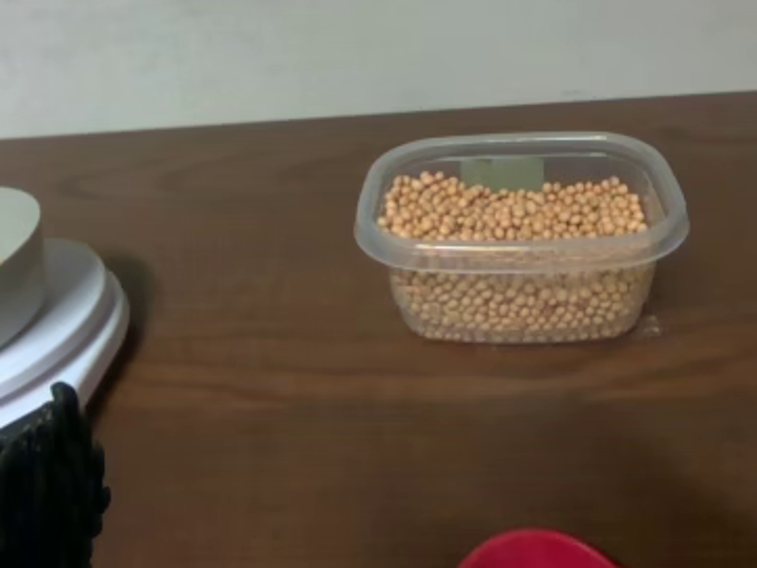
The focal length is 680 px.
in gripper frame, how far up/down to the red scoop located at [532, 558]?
down 12.2 centimeters

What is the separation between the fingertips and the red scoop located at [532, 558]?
~15.0 centimeters

